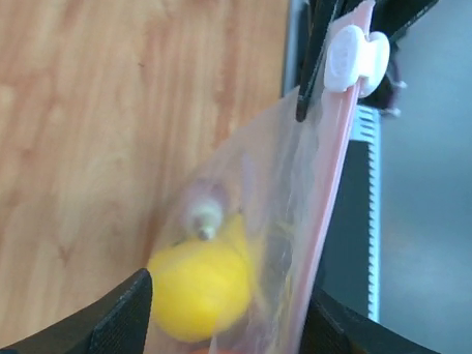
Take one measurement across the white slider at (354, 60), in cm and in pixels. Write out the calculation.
True size ≈ 1.5 cm
Endpoints: (326, 55), (387, 66)
Size in the image = √((387 - 326)² + (66 - 55)²) = 62 px
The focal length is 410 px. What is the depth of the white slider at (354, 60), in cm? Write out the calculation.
Depth = focal length · true size / size in the image = 410 · 1.5 / 62 = 9.9 cm
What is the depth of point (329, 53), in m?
0.100
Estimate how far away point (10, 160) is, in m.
0.398
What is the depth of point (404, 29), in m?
0.148
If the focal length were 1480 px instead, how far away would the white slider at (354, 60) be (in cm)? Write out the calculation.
Depth = focal length · true size / size in the image = 1480 · 1.5 / 62 = 35.8 cm
